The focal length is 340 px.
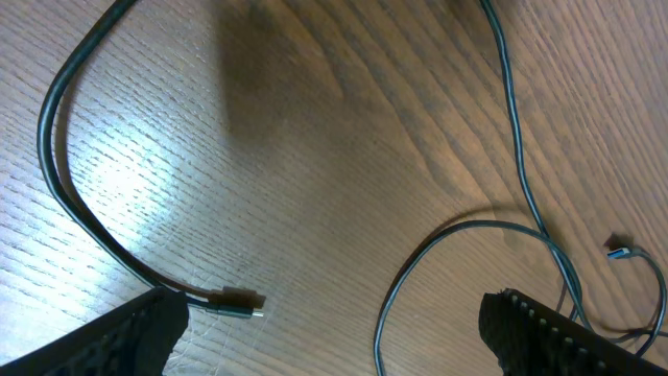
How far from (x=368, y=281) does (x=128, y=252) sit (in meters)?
0.143

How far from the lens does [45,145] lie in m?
0.147

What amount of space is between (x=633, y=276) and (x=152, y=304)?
0.395 meters

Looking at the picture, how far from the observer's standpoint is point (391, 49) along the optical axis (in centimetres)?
17.6

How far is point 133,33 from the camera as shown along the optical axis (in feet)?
0.472

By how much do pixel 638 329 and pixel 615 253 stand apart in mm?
130

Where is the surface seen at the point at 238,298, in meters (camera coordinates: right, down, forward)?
(-0.059, 0.066, 0.204)

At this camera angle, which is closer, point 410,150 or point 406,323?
point 410,150

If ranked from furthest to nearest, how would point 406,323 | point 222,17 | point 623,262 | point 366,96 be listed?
point 623,262 → point 406,323 → point 366,96 → point 222,17

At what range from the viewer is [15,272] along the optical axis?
0.164m

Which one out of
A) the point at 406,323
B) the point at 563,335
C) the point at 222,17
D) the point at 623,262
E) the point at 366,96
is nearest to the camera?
the point at 563,335

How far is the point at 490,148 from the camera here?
0.216 meters

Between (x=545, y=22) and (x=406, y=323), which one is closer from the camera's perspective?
(x=545, y=22)

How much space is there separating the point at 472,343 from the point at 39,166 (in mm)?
312

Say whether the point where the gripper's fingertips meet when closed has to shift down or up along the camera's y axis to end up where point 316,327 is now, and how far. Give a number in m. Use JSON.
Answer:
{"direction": "down", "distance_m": 0.060}

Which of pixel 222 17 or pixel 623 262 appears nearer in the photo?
pixel 222 17

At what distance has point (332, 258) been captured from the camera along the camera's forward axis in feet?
0.698

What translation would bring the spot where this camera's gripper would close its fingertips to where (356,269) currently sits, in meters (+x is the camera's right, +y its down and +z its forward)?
(0.014, 0.019, 0.126)

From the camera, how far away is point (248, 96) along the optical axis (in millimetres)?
166

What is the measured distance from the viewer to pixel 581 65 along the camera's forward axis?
212 millimetres

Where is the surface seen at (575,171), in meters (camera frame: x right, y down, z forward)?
(0.173, -0.012, 0.243)

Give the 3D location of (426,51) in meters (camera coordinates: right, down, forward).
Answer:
(0.048, -0.074, 0.182)

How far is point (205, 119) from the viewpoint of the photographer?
0.164m

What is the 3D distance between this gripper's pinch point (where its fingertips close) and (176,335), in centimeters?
5.0

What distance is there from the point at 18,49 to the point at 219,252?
12.4cm

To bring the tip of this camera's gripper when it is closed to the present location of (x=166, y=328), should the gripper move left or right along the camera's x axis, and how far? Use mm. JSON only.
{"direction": "left", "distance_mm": 47}

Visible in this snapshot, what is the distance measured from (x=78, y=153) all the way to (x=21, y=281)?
0.243 ft
